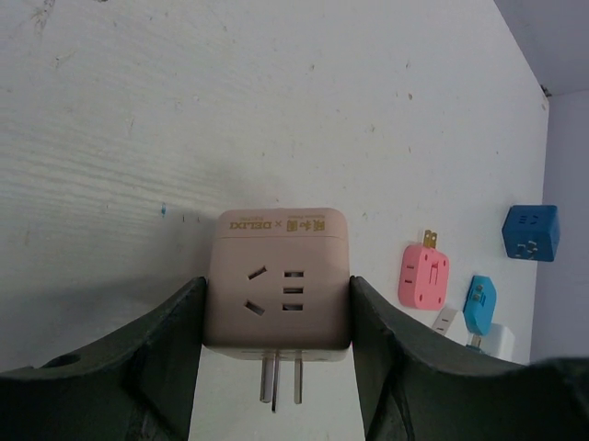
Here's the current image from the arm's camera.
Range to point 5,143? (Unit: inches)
4.9 inches

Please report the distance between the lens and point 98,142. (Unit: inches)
5.6 inches

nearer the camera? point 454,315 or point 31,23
Point 31,23

